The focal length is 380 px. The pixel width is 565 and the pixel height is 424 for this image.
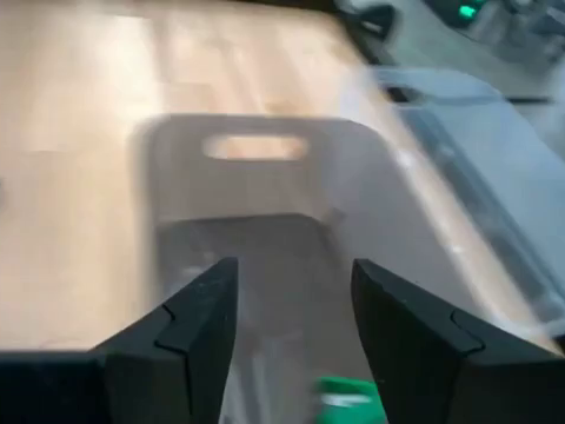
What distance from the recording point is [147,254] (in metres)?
0.229

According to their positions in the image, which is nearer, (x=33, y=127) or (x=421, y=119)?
(x=33, y=127)

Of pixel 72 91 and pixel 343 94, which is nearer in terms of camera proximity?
pixel 72 91

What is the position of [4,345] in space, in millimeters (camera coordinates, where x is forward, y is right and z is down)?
(179, -137, 66)

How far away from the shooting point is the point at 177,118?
7.42 inches

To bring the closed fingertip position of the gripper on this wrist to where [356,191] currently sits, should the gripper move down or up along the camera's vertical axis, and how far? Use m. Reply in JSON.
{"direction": "up", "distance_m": 0.032}

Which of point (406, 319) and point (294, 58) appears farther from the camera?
point (294, 58)

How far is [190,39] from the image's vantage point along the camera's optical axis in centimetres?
38.2

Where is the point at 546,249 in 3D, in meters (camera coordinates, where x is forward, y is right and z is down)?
(0.308, 0.208, 0.029)

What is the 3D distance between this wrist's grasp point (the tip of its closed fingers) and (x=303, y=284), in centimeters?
14.0

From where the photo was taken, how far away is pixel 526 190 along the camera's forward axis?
309 mm

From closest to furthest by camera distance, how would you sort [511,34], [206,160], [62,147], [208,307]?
[208,307] → [206,160] → [62,147] → [511,34]

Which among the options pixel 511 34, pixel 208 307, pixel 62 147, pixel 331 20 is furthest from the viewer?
pixel 511 34

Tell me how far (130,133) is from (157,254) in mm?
109

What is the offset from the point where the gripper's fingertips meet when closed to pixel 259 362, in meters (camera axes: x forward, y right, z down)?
(0.100, -0.018, 0.064)

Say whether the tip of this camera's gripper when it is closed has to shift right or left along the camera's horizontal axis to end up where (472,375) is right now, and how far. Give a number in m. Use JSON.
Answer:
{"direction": "right", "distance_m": 0.022}

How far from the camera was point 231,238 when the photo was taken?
0.825 feet

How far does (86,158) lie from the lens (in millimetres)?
260

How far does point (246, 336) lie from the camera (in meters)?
0.215

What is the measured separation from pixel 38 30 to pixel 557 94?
124.61 inches

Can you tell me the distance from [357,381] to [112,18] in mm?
387

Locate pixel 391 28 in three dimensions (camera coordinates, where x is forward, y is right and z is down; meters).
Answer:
(0.477, 0.134, -0.227)

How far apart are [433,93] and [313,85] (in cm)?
11.6

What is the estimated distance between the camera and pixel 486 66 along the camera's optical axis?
2.650 meters

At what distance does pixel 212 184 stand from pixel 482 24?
3.598m

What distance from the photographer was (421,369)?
6.9 centimetres

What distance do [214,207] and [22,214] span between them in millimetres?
116
